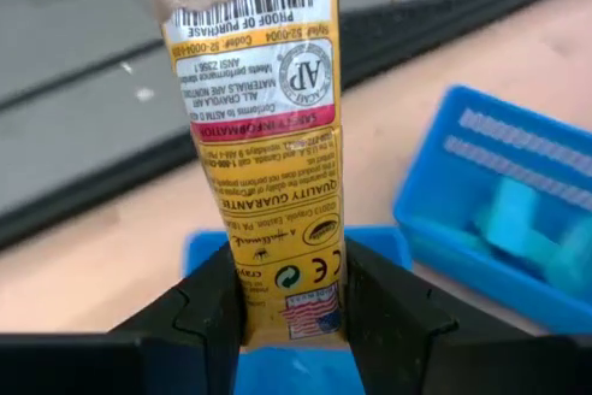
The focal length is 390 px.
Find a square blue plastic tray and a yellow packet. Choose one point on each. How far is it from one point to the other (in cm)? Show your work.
Square blue plastic tray: at (492, 141), depth ≈ 26.6 cm
Yellow packet: at (246, 11), depth ≈ 6.6 cm
Offset in the image plane ≈ 16.7 cm
Depth offset = 26.6 - 6.6 = 20.0 cm
Distance = √(offset in the image plane² + depth offset²) = √(16.7² + 20.0²) = 26.1 cm
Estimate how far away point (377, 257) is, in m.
0.090
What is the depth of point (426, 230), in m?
0.207
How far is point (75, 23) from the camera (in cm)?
180.0
